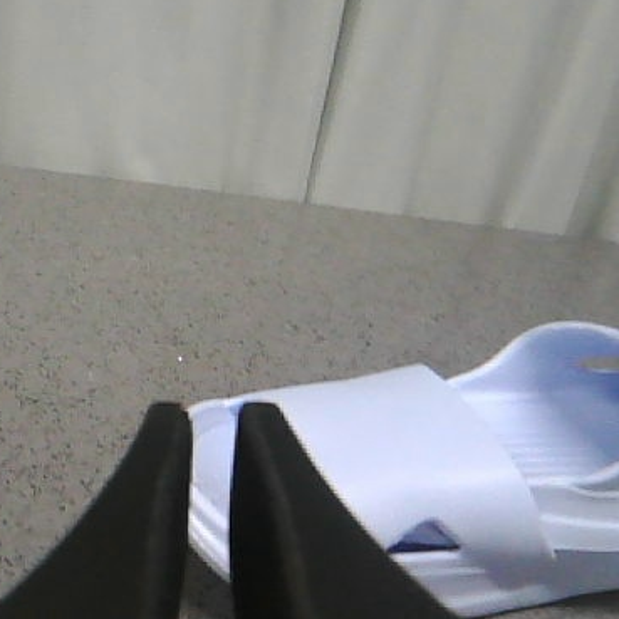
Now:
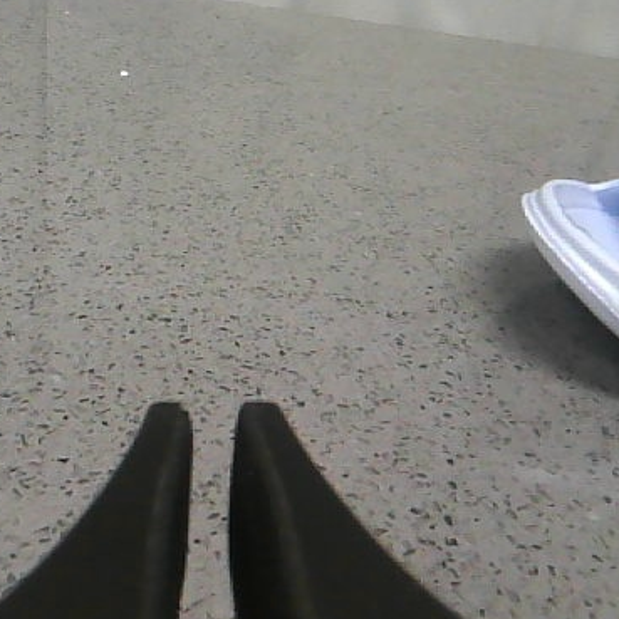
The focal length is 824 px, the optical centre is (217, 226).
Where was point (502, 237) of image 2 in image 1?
hidden
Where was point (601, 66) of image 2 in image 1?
[274, 210]
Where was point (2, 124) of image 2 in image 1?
out of view
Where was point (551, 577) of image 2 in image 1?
out of view
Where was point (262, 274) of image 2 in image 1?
out of view
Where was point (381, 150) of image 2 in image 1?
[57, 344]
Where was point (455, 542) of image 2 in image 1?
out of view
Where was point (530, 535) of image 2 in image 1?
out of view
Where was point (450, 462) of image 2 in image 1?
out of view
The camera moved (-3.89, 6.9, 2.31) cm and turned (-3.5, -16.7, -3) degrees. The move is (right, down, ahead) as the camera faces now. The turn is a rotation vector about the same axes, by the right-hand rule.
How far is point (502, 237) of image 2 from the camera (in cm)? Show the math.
In image 1: hidden, so can't triangulate
Depth ≈ 33.3 cm
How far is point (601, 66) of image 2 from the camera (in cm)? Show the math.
In image 1: (274, 210)
Lens distortion: small
Corrected for the turn = (274, 210) rotated by (3.5, 16.7, 3) degrees = (530, 166)
Disparity in y = 166 - 66 = 100 px
Pixels from centre = 166 - 226 = -60 px
Depth = (focal length × move down - pixels from centre × move ahead) / disparity = (824 × 6.9 - (-60) × 2.31) / 100 = (5685.6 - (-138.6)) / 100 = 5824.2 / 100 = 58.2 cm
